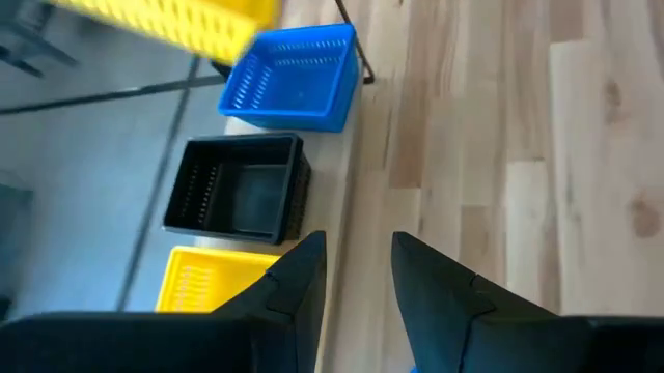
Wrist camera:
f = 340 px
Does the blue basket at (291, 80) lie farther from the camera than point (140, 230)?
no

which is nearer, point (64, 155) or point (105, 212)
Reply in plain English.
Point (105, 212) sits closer.

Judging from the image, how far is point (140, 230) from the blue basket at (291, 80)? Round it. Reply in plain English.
Estimated: 1.7m.

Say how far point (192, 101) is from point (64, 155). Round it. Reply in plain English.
Best guess: 1.2m.

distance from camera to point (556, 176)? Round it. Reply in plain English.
Somewhere near 0.3m.

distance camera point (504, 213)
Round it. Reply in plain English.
It's about 0.3m away.

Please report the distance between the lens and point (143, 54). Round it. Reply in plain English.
I'd estimate 2.4m.

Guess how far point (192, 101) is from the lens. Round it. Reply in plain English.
Estimated at 2.0m.

